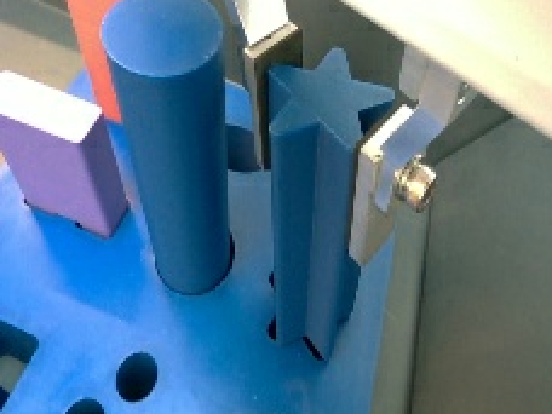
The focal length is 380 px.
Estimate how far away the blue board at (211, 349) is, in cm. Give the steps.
Real size ≈ 16.8 cm
Endpoints: (32, 349), (376, 349)
Size in the image = 376 - 32 = 344 px
Distance from the camera = focal length · real size / size in the image = 380 · 16.8 / 344 = 18.6 cm
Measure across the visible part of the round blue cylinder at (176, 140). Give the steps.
Real size ≈ 3.5 cm
Endpoints: (129, 143), (223, 139)
Size in the image = √((223 - 129)² + (143 - 139)²) = 94 px
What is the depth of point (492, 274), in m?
0.239
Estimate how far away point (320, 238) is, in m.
0.141
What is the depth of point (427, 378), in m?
0.237
